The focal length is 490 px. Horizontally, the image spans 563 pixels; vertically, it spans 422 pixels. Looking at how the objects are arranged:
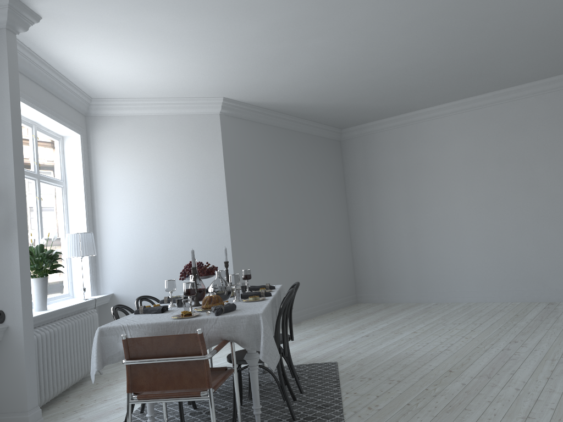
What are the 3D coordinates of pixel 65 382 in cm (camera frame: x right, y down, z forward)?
(-204, 161, 459)

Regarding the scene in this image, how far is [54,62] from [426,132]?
19.7 ft

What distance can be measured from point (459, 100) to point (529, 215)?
7.06 ft

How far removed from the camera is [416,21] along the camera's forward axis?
4.89m

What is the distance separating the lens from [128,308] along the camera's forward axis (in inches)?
155

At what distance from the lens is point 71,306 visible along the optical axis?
16.4 ft

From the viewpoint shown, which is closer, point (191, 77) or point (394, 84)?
point (191, 77)

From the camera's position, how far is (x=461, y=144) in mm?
8182

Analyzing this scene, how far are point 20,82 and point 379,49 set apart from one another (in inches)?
149

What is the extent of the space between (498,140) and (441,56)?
8.36 feet

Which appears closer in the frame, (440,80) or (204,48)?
(204,48)

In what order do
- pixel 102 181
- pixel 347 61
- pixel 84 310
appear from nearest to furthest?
1. pixel 84 310
2. pixel 347 61
3. pixel 102 181

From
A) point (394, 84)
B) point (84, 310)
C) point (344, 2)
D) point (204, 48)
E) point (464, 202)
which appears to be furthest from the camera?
point (464, 202)

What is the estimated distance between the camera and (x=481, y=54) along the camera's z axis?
600cm

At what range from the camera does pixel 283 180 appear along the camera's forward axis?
788 cm

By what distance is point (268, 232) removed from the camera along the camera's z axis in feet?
24.3

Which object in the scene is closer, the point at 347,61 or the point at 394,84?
the point at 347,61

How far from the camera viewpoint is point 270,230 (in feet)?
24.5

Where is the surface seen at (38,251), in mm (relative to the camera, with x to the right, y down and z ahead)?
(-2346, 395, 4702)

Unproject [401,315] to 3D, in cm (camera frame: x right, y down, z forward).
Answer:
(184, 160, 749)

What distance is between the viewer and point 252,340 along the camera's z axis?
3.00 m

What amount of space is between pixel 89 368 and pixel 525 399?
4.13 m

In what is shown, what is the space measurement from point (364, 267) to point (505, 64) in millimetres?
4333
